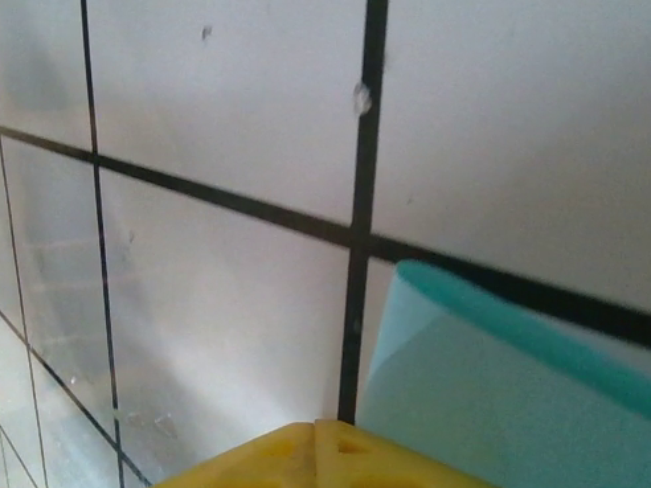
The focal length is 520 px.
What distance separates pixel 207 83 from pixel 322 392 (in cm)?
6.3

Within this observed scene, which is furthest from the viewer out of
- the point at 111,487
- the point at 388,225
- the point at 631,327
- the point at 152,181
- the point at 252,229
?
the point at 111,487

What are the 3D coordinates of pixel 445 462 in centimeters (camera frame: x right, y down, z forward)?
(1.7, 3.2, 7.6)

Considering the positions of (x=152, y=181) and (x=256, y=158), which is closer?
(x=256, y=158)

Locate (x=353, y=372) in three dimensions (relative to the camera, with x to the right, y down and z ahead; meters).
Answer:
(0.005, 0.021, 0.086)

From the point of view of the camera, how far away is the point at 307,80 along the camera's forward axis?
8.3cm

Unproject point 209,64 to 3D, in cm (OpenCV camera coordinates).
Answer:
(-2.2, -3.5, 10.0)

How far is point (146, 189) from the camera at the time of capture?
0.127 metres

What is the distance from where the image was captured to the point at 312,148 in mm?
85

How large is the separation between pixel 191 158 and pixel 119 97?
0.035 m

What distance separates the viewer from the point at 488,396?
0.227 ft

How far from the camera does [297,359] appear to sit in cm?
9.6

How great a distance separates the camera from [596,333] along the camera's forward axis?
0.058 m

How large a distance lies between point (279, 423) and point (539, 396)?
56 millimetres

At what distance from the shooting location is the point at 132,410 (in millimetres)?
159

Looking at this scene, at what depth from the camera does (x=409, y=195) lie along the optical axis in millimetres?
73

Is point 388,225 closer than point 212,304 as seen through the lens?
Yes

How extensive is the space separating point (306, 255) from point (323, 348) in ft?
0.054

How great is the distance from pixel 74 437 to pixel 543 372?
20.8 centimetres

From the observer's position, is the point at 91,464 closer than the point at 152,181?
No

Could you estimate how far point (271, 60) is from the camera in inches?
3.46

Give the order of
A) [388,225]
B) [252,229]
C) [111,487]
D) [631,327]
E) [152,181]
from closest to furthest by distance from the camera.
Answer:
[631,327]
[388,225]
[252,229]
[152,181]
[111,487]

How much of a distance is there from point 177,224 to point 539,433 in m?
0.086
